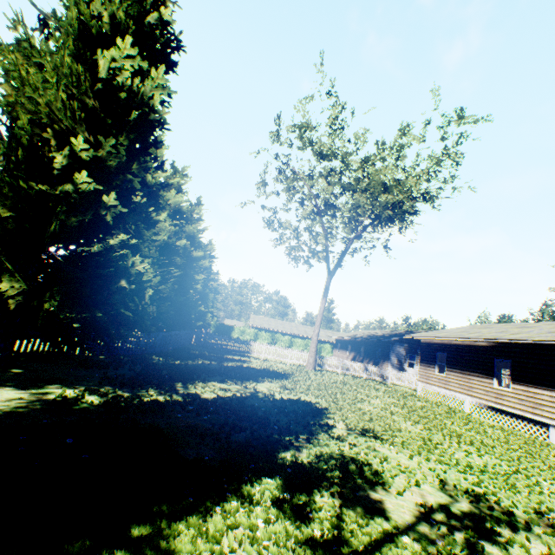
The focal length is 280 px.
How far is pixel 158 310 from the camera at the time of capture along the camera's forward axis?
16.5m

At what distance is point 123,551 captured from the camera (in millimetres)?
2451

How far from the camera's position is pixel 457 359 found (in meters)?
18.7

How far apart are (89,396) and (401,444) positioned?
8118mm

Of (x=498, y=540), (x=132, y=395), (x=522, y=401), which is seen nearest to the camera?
(x=498, y=540)

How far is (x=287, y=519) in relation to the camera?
343 centimetres

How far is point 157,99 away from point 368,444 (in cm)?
1106

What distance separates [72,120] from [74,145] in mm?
628

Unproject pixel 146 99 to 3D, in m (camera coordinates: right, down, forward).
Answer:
(-4.00, -5.43, 8.45)

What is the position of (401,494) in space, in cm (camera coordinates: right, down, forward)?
(216, 379, 484)

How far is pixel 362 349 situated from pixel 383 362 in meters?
9.02

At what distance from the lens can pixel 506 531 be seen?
441 centimetres

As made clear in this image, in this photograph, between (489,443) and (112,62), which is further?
(489,443)

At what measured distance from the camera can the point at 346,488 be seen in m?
4.61

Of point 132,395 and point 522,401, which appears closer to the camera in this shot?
point 132,395

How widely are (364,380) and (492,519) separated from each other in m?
22.2

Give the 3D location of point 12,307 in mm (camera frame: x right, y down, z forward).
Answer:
(-5594, 632, 5859)

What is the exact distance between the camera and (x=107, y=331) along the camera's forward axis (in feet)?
28.3

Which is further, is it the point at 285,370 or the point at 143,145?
the point at 285,370

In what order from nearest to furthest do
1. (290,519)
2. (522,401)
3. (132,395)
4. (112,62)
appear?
(290,519) < (132,395) < (112,62) < (522,401)

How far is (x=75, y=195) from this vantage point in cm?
736

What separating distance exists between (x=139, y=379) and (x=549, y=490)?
1109 centimetres

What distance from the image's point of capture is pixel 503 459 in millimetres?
8156
